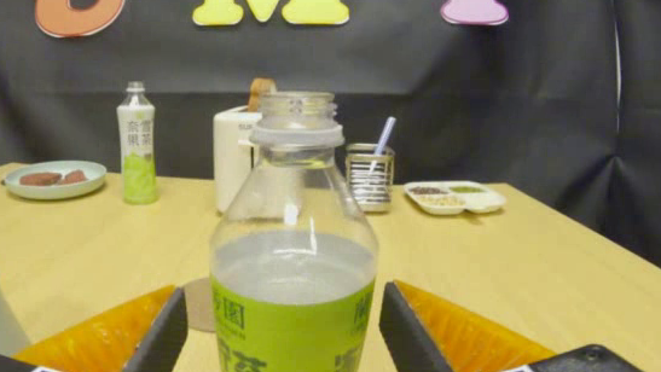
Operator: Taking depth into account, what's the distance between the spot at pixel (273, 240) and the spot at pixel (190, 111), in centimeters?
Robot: 73.8 centimeters
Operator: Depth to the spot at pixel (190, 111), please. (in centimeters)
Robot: 77.7 centimeters
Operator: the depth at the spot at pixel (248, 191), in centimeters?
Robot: 13.4 centimeters
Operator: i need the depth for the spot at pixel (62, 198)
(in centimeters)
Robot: 54.5 centimeters
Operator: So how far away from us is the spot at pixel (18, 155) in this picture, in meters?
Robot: 0.752 meters
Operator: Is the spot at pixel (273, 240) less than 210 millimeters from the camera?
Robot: yes
